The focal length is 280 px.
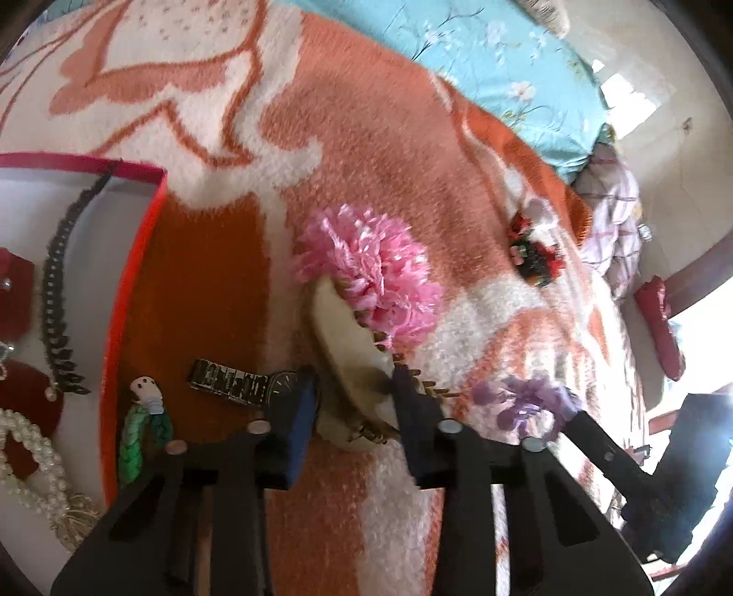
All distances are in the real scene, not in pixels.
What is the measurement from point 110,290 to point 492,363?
0.861 feet

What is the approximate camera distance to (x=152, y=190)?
133mm

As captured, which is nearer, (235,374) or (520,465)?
(520,465)

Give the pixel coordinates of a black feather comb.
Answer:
[55,294]

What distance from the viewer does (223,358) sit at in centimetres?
14.1

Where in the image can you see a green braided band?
[142, 427]

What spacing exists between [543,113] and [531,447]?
0.634 meters

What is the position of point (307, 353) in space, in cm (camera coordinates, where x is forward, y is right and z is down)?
(15.6, -2.5, 2.9)

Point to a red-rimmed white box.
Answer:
[93,283]

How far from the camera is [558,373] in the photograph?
247 mm

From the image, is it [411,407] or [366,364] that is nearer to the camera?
[411,407]

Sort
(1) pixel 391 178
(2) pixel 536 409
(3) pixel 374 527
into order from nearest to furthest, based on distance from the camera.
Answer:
(3) pixel 374 527, (2) pixel 536 409, (1) pixel 391 178

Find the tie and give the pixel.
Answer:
[522,404]

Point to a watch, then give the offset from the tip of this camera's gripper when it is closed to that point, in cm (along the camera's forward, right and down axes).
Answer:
(234, 383), offset (0.4, -6.1, 0.8)

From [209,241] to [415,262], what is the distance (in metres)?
0.130

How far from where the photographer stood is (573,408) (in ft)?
0.390

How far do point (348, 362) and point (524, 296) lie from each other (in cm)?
23.2

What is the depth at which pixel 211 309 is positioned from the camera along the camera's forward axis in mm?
149

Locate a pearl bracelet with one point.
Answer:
(28, 440)

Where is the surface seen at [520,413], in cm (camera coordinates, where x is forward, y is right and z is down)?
(14.9, 10.8, 7.2)

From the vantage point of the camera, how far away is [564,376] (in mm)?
251

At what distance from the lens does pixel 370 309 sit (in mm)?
133

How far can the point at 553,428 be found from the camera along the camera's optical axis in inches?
5.15
